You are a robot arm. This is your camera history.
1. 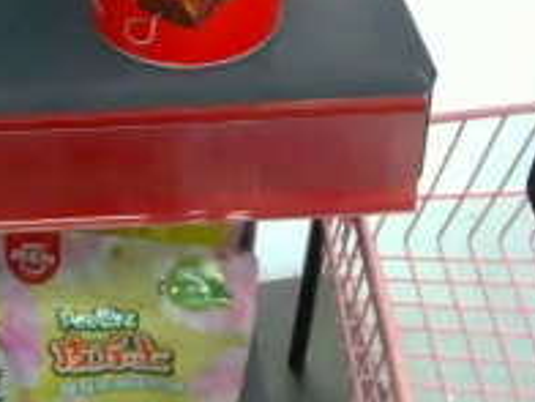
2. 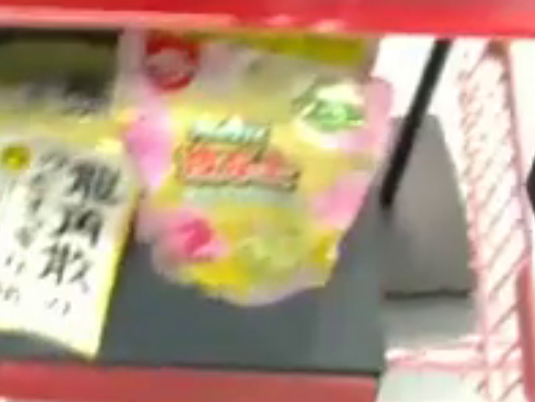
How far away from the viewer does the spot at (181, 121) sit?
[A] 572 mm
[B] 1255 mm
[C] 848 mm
[A] 572 mm
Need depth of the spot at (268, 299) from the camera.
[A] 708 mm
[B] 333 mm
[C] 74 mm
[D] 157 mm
[A] 708 mm
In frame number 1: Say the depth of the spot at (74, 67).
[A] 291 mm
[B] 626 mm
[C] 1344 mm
[A] 291 mm
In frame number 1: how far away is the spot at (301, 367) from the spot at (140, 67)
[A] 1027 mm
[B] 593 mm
[A] 1027 mm
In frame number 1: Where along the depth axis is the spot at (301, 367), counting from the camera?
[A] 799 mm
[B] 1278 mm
[B] 1278 mm
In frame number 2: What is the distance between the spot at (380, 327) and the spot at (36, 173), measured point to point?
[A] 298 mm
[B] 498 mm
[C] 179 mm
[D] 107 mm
[A] 298 mm
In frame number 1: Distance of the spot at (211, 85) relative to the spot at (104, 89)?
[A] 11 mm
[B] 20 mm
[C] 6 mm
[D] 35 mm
[D] 35 mm
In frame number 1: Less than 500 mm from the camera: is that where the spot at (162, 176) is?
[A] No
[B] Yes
[B] Yes
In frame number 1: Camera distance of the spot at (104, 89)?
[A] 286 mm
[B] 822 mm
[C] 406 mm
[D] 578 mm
[A] 286 mm
